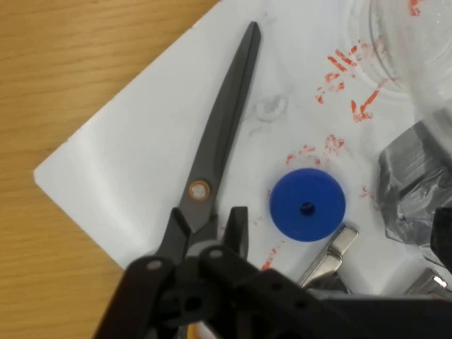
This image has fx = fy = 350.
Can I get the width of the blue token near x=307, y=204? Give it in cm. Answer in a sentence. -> To fit around the blue token near x=307, y=204, the fingers should spread 3.7 cm.
